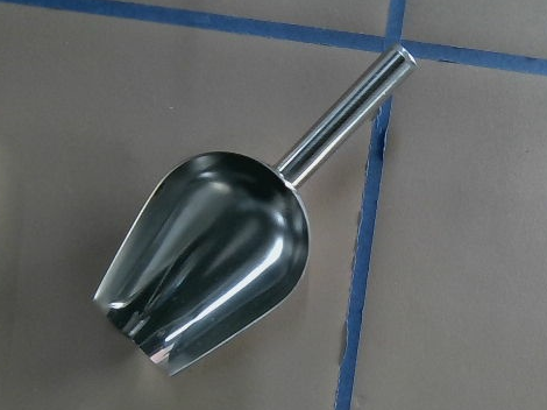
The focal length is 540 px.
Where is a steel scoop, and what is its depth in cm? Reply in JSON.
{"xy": [213, 252], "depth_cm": 32.0}
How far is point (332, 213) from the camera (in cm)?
34.7
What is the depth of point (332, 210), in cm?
34.7
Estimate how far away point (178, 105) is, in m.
0.342
